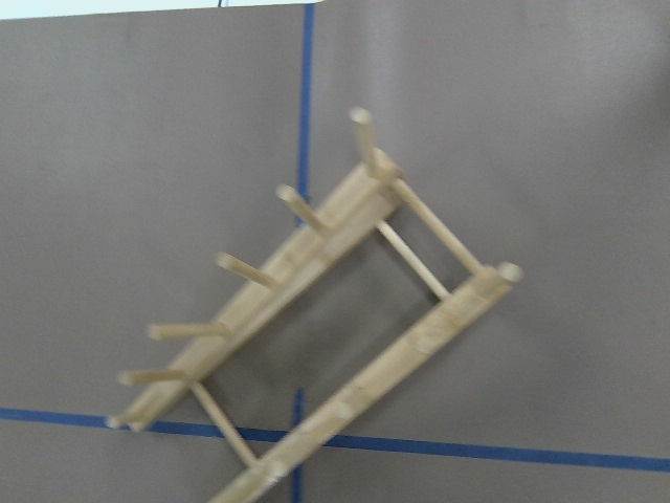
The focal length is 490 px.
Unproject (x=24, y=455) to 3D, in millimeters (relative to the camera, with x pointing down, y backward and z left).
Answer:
(188, -453, 291)

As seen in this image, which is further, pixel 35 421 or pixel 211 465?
pixel 35 421

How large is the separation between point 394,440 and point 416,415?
0.03 m

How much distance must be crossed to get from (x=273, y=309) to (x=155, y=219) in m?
0.16

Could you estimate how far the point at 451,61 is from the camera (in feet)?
1.47

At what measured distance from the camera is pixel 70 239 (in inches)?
18.83

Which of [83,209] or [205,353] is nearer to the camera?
[205,353]

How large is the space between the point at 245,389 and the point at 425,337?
165 mm

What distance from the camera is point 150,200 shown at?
18.54 inches

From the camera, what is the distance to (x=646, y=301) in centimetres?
39.1

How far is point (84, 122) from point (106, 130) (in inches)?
1.08

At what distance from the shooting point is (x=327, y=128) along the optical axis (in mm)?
455

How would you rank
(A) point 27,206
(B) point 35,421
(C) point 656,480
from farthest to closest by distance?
(A) point 27,206, (B) point 35,421, (C) point 656,480

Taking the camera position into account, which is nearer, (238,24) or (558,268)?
(558,268)

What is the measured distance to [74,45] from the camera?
1.675ft

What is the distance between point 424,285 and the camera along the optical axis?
41.6cm

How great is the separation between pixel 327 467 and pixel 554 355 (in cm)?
20.8

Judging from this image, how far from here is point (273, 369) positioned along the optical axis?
42.5 cm

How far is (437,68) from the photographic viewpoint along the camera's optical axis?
44.8 centimetres

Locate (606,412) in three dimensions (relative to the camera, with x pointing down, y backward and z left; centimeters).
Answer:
(12.5, -38.3, -21.4)

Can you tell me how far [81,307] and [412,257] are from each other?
0.32 meters

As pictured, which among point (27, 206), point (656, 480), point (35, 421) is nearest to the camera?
point (656, 480)

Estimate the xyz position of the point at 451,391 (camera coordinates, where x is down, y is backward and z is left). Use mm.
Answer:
(113, -403, -96)
